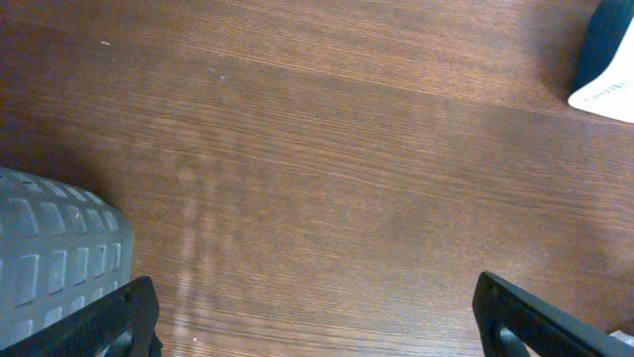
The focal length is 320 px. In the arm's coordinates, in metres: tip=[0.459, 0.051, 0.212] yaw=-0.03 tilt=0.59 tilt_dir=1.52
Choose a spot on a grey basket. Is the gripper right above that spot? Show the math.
Grey basket: pixel (64, 232)
Going straight down, the gripper lands at: (313, 245)
Gap right in the image ≈ -0.160 m
Gap up in the image ≈ 0.013 m
Image right, in the arm's axes = (cos(yaw), sin(yaw)) = (cos(-0.03), sin(-0.03)) = (1.000, -0.030)
Image up, in the arm's axes = (-sin(yaw), cos(yaw)) = (0.030, 1.000)
Move = gap right × image right + gap up × image up = -0.160 × (1.000, -0.030) + 0.013 × (0.030, 1.000) = (-0.160, 0.018) m
Target = tip + move = (0.459, 0.051) + (-0.160, 0.018) = (0.299, 0.069) m
Distance to move = √((-0.160)² + 0.018²) = 0.161 m
Lined up (within 0.02 m)? 0.161 ≥ 0.02, so no
